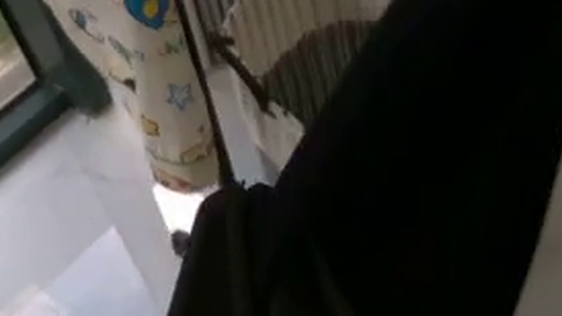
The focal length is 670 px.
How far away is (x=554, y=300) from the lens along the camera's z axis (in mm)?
1061

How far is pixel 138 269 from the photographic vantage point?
1.06 meters

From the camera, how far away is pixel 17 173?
1.23 meters

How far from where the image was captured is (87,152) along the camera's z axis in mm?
1250

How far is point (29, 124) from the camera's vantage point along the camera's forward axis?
4.325 ft

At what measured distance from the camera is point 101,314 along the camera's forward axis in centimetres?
101.4

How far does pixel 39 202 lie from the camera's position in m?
1.18

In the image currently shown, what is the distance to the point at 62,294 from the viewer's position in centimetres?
104.6

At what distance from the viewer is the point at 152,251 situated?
1.09m

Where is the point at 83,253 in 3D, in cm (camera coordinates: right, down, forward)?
(-33.4, 15.9, 109.7)
